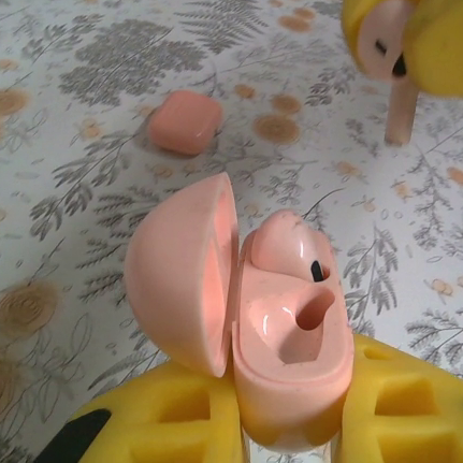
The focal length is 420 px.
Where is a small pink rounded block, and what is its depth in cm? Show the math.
Position in the image: (184, 123)
Edges: (154, 112), (215, 132)
Span in pixels = √((215 − 154)² + (132 − 112)²) = 64 px
Real span ≈ 4.5 cm
Depth = focal length × real span ÷ span in pixels = 420 × 4.5 ÷ 64 = 29.5 cm
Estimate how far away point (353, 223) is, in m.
0.29
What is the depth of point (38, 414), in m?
0.17
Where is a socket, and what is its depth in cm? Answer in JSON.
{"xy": [313, 314], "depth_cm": 8.1}
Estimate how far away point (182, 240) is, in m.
0.07
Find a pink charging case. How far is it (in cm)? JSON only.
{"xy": [280, 318], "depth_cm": 7.6}
